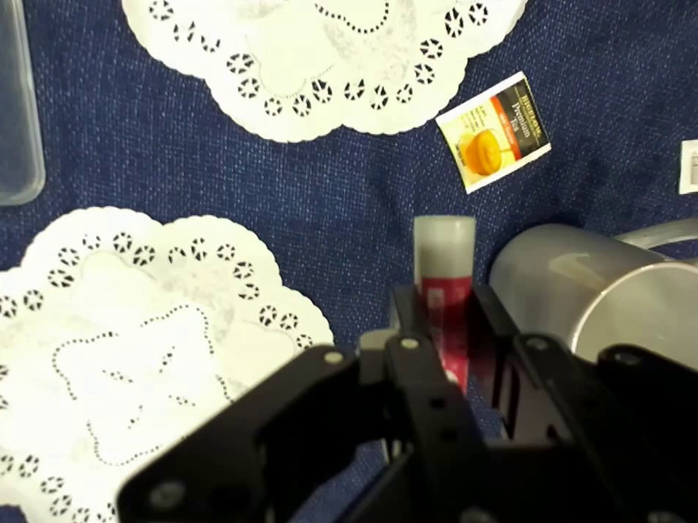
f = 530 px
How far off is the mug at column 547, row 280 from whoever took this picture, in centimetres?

From the lens, the mug at column 547, row 280 is about 31.5 centimetres away.

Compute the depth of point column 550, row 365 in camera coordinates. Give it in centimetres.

The camera sees point column 550, row 365 at a depth of 11.7 centimetres.

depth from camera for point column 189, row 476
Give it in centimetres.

Point column 189, row 476 has a depth from the camera of 8.5 centimetres.

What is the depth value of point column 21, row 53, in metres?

In camera coordinates, point column 21, row 53 has a depth of 0.297 metres.

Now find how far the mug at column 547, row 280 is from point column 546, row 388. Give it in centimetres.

As the crow flies, point column 546, row 388 to the mug at column 547, row 280 is 22.7 centimetres.

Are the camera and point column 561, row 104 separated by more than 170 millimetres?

Yes

